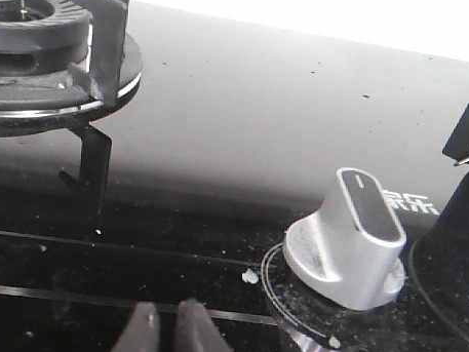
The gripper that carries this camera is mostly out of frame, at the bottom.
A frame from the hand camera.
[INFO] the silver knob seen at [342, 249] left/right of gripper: right
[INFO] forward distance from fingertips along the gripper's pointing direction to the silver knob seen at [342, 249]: 53 mm
